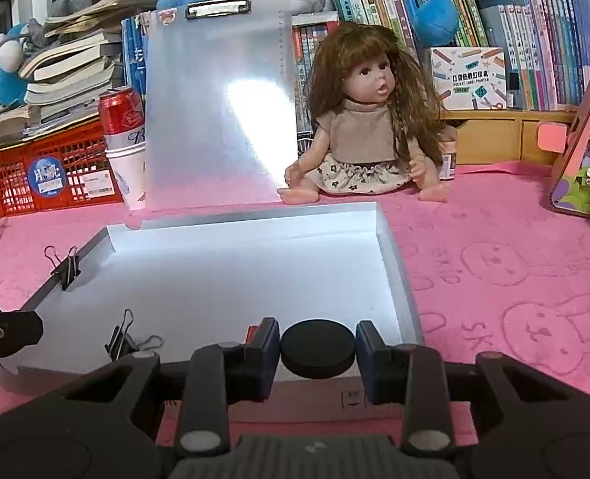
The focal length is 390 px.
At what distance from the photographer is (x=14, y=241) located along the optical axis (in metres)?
0.509

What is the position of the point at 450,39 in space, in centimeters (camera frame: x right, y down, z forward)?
(22.6, -29.6, 49.1)

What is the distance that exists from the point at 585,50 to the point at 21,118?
99.5 centimetres

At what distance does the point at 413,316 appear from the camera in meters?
0.219

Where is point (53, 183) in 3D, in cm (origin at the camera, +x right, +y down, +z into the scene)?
(-45.1, -10.1, 62.5)

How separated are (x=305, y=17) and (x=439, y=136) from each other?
261 mm

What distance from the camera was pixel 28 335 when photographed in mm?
176

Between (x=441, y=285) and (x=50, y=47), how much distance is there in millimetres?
748

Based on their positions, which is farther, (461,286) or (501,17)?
(501,17)

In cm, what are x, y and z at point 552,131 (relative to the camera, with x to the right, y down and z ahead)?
(30.5, -12.8, 38.1)

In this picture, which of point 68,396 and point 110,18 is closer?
point 68,396

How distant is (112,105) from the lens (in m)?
0.484

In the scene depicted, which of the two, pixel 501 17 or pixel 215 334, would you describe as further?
pixel 501 17

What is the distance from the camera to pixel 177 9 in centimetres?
50.6

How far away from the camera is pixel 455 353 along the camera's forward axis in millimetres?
227

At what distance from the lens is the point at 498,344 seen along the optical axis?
22.5 cm

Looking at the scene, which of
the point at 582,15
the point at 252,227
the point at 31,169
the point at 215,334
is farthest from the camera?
the point at 31,169

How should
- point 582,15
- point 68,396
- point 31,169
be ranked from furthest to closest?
point 31,169 > point 582,15 > point 68,396

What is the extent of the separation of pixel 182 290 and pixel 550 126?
44.2 cm

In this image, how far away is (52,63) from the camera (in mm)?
523

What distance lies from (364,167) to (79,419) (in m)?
0.482

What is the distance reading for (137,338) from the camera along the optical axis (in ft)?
0.901

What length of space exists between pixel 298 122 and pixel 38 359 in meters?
0.435
